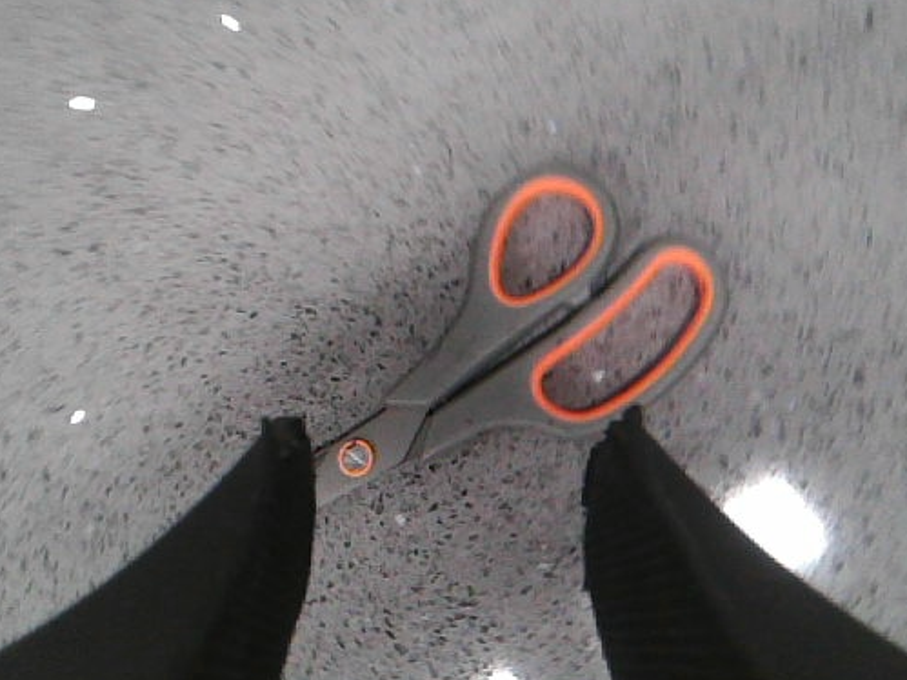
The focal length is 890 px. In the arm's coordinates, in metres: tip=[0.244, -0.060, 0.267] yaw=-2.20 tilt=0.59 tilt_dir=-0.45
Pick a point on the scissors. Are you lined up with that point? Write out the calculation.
Scissors: pixel (477, 384)
Going straight down, the gripper lands at: (497, 457)
Offset right in the picture: about -0.006 m
Offset up in the picture: about 0.020 m
Picture right, in the arm's axes = (cos(yaw), sin(yaw)) = (cos(-2.20), sin(-2.20)) = (-0.589, -0.808)
Picture up, in the arm's axes = (-sin(yaw), cos(yaw)) = (0.808, -0.589)
Move = offset right * picture right + offset up * picture up = -0.006 * (-0.589, -0.808) + 0.020 * (0.808, -0.589) = (0.020, -0.007) m
Goal = tip + move = (0.244, -0.060) + (0.020, -0.007) = (0.264, -0.067) m
Length of the move = sqrt(0.020^2 + (-0.007)^2) = 0.021 m
Lined up (within 0.02 m)? 0.021 >= 0.02, so no
